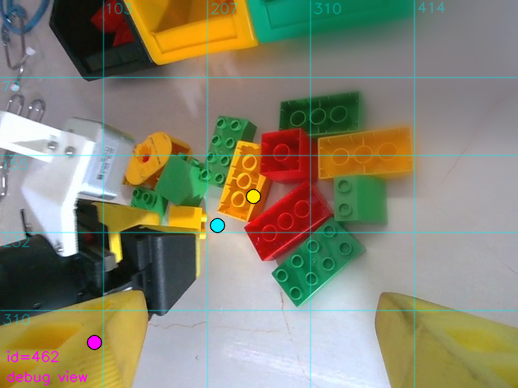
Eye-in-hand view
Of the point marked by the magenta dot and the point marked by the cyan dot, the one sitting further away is the point marked by the cyan dot.
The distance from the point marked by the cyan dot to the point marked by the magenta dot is 9 in.
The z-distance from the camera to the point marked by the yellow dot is 10 in.
